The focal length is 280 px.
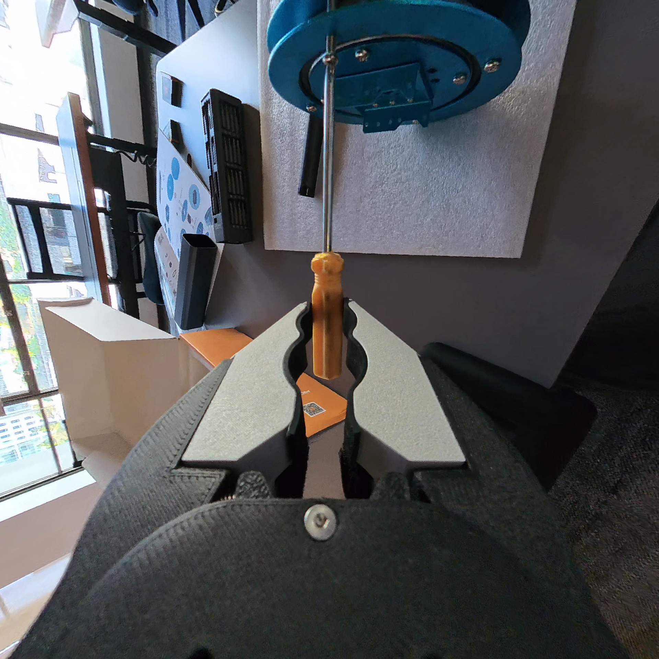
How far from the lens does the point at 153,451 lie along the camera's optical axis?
2.62 inches

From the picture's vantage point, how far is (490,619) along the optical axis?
0.130ft

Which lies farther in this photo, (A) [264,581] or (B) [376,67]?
(B) [376,67]

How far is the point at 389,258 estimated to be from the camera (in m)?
0.231

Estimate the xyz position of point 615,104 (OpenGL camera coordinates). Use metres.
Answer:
(0.135, 0.106, -0.130)

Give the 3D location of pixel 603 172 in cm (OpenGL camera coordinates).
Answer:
(13.6, 7.8, -13.7)

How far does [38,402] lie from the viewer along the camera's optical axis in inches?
117.07

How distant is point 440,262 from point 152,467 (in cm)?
20.0

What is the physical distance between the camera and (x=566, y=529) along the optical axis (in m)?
0.770

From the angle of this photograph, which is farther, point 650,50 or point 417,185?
point 417,185

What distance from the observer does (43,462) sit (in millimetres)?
3228

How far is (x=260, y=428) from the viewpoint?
0.072m

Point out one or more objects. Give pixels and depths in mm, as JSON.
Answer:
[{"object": "screwdriver", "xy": [326, 317], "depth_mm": 141}, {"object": "blue disc", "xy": [395, 60], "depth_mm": 118}]

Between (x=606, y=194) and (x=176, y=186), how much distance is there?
1.978 ft

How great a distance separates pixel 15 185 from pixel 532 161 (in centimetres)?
368.8

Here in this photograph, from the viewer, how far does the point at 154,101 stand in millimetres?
2375

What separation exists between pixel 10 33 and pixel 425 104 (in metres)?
3.752

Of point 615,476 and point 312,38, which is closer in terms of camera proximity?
point 312,38
